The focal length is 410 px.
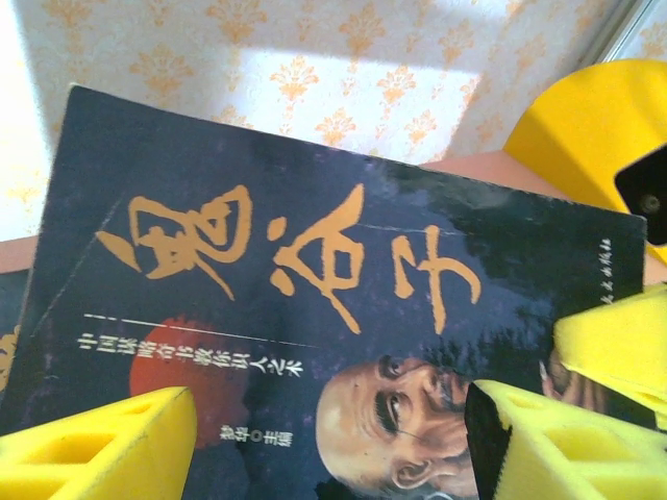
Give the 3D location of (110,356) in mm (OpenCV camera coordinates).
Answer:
(-64, 31, 120)

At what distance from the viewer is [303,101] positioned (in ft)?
1.610

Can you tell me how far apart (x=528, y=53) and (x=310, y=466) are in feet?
2.143

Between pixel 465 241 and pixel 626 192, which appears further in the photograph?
pixel 626 192

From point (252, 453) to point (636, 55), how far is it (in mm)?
763

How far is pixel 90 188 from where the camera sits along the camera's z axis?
12.4cm

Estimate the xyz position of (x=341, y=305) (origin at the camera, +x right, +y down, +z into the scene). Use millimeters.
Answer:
(4, 18, 136)

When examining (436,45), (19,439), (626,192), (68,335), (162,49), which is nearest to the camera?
(19,439)

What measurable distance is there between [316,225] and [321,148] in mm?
27

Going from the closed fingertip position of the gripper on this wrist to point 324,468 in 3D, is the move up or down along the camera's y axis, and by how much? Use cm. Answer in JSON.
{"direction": "down", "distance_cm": 3.3}

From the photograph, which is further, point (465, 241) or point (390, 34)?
point (390, 34)

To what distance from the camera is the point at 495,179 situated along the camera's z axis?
1.285 feet

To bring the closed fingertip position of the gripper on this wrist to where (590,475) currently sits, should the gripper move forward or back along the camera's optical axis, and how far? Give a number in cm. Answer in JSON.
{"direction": "back", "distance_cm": 3.7}

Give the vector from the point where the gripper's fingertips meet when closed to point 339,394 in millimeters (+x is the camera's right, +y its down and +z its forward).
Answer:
(2, 11, 37)

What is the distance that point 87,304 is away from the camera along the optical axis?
12.1 centimetres

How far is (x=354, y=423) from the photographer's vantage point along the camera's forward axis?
13.0 cm

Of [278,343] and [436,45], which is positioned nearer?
[278,343]

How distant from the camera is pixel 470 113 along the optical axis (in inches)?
24.68

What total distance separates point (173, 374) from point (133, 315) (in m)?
0.022

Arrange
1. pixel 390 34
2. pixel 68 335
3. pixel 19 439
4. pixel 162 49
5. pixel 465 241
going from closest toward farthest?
pixel 19 439 < pixel 68 335 < pixel 465 241 < pixel 162 49 < pixel 390 34

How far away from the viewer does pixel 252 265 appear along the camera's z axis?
0.434ft

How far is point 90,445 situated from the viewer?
0.073 metres

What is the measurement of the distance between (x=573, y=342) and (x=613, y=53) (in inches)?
26.43

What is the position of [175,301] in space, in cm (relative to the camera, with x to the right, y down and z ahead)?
(-4.7, 1.6, 12.6)

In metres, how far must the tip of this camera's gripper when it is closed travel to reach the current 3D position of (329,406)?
0.039

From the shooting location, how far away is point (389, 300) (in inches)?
5.45

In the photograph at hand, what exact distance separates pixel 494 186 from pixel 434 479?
10.2 cm
